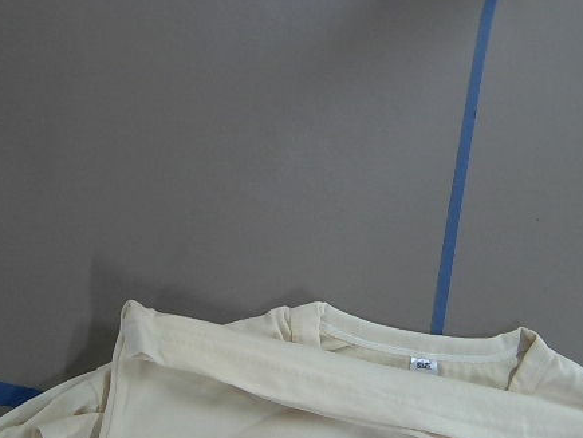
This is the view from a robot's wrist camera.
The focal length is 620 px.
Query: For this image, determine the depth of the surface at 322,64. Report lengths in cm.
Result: 38.3
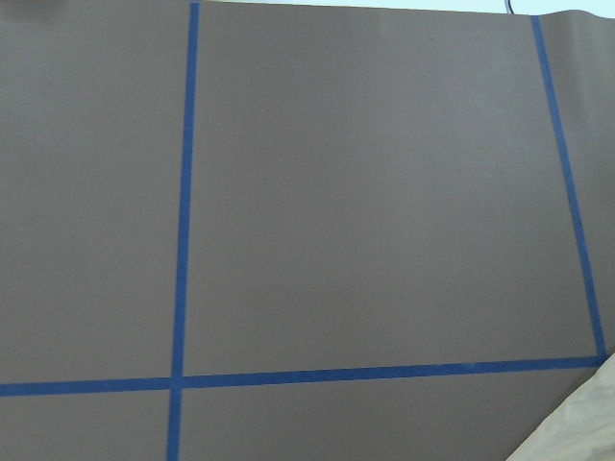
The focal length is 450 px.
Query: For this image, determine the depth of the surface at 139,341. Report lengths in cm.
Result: 38.9
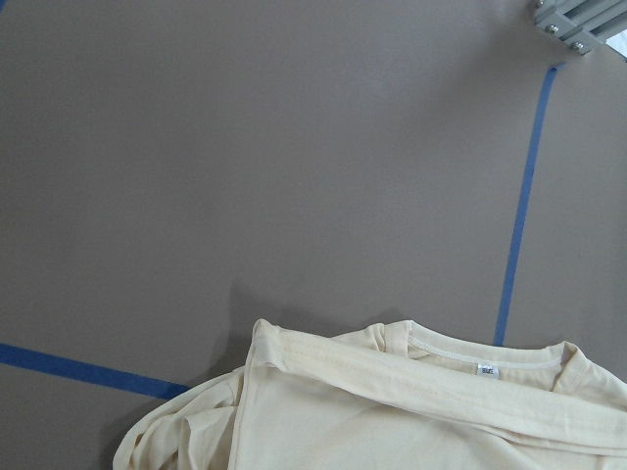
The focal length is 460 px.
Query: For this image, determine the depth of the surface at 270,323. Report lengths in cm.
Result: 29.6
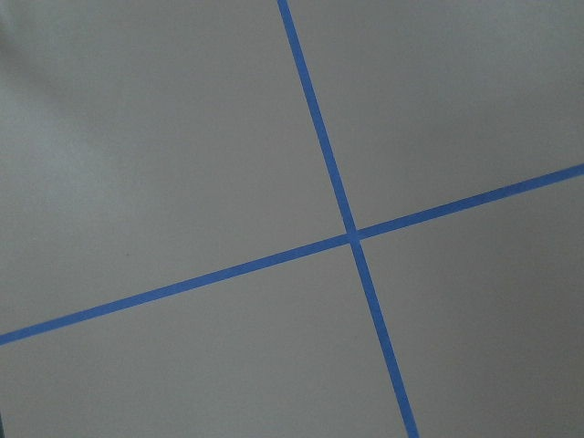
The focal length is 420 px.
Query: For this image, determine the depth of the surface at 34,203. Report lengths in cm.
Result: 45.2
